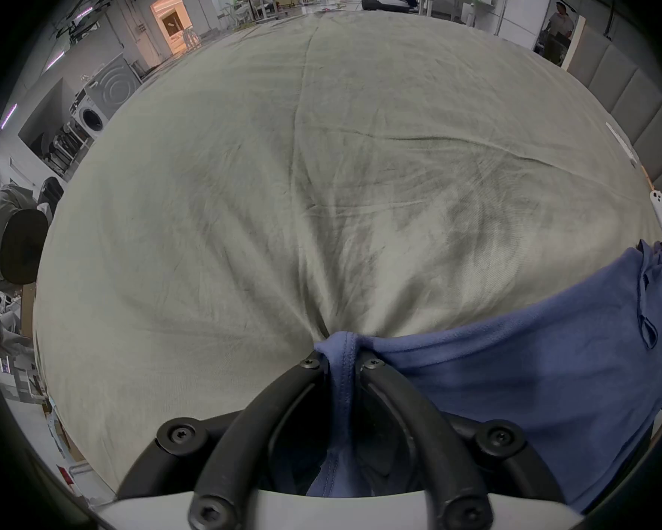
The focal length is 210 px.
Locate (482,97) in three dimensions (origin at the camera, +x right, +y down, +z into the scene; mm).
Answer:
(160, -179, 140)

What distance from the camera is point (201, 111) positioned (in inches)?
6.99

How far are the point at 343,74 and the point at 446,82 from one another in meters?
0.113

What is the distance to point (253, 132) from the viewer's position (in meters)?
0.150

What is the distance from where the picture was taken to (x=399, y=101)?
14.0 cm

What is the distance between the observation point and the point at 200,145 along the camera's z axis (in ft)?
0.510

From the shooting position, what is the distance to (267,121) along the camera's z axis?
150mm

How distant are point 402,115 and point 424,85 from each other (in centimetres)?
7.2

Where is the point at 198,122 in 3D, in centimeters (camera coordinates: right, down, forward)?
(-14.7, -15.2, 16.9)

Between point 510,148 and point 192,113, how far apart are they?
0.339 meters

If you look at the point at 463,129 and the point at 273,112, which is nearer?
the point at 463,129

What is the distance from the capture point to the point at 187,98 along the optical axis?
0.207m

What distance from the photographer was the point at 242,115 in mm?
158

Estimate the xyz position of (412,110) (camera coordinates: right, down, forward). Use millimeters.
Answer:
(66, -127, 136)

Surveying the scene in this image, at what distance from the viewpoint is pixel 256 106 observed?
0.159m

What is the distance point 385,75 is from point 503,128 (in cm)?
13.0

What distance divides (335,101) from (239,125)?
0.087m

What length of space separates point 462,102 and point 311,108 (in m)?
0.144

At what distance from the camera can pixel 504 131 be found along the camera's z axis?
0.404ft
